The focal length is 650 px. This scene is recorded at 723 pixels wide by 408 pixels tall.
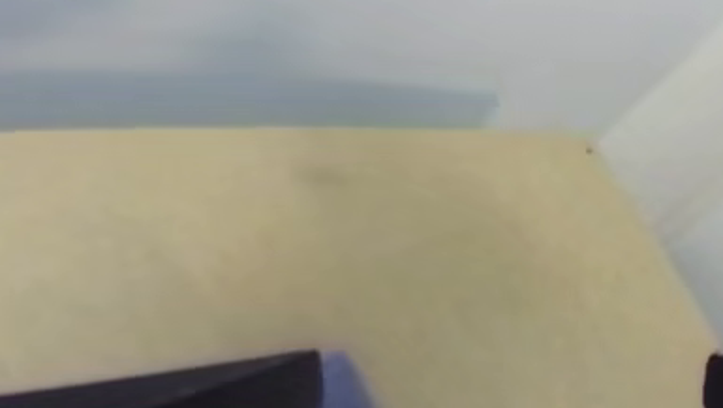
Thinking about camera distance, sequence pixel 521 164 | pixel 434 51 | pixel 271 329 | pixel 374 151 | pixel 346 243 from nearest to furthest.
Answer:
pixel 271 329
pixel 346 243
pixel 374 151
pixel 521 164
pixel 434 51

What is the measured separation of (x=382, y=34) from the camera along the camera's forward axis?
0.552 meters

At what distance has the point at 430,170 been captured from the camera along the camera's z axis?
17.52 inches

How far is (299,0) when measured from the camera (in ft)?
1.585

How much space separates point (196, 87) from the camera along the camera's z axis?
0.516 m

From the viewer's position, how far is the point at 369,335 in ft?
1.110

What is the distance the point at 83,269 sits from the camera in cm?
28.4

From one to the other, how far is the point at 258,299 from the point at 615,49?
0.577 meters

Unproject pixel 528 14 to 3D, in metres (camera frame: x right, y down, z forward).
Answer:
(0.158, -0.187, 0.601)

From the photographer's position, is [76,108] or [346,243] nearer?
[346,243]

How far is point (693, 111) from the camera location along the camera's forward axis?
3.192 feet

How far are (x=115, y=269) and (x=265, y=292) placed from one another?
0.078 m

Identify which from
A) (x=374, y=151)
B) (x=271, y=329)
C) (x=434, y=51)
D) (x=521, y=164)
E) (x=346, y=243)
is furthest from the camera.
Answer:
(x=434, y=51)

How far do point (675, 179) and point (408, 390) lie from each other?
114.0 centimetres

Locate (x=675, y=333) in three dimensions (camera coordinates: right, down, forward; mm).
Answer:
(246, 105, 464)

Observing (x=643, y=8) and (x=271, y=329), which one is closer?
(x=271, y=329)

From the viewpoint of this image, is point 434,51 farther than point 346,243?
Yes

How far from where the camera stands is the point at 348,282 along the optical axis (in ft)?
1.158

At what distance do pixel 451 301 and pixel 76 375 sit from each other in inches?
8.63

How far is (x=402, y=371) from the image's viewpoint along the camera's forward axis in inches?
13.13

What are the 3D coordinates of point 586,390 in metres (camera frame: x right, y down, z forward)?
(0.141, 0.120, 0.385)

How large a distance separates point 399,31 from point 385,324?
30.2cm

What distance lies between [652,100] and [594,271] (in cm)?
52.1
